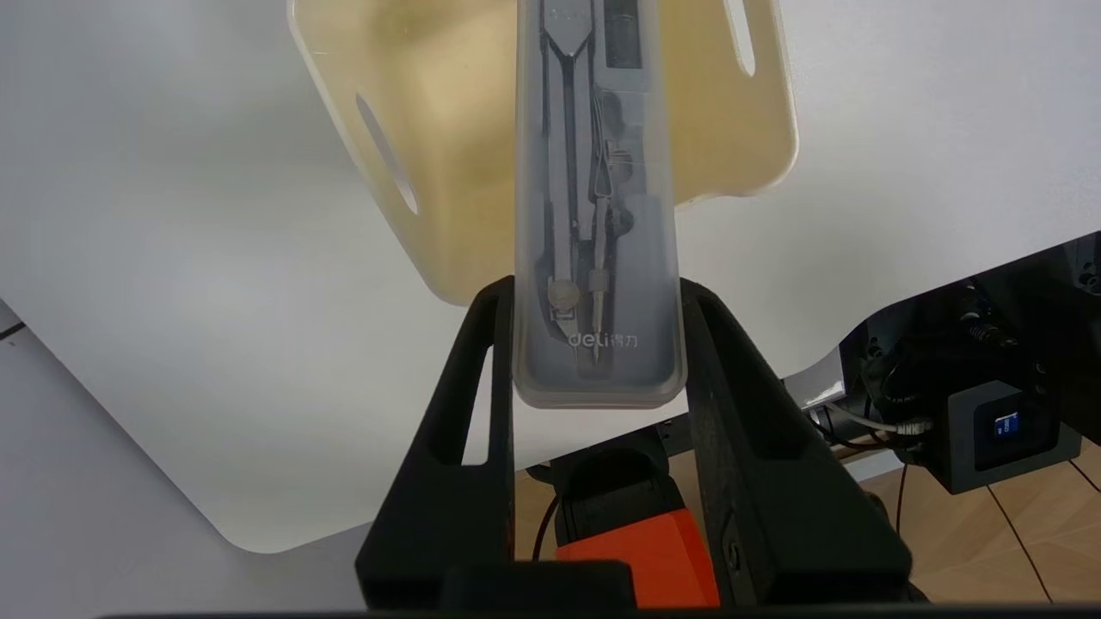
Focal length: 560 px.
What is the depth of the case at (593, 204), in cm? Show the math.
Physical span ~ 3.3 cm
Edge pixels: (516, 204), (673, 204)
Span in the image = 673 - 516 = 157 px
Depth = focal length * physical span / span in the image = 560 * 3.3 / 157 = 11.8 cm
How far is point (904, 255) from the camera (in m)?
0.315
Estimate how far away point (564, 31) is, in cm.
12.5
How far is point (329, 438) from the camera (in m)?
0.351
